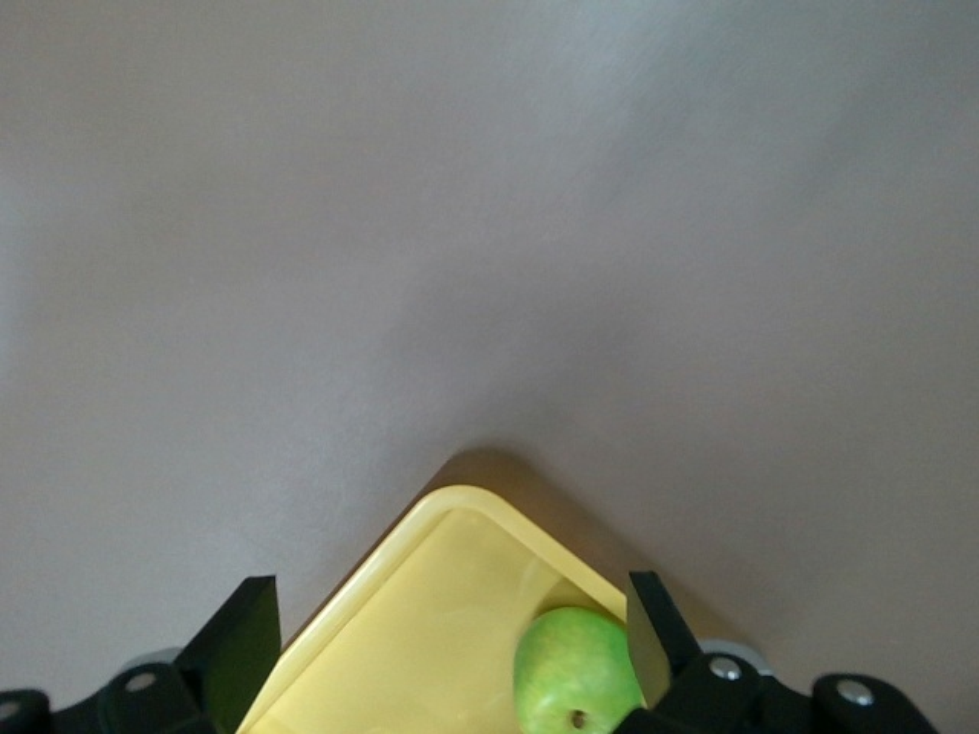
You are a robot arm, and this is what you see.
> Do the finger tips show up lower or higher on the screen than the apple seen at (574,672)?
higher
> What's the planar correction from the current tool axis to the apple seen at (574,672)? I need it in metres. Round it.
0.06 metres to the right, 0.13 metres down
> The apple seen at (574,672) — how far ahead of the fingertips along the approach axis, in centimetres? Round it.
15 centimetres
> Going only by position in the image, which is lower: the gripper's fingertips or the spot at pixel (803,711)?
the spot at pixel (803,711)
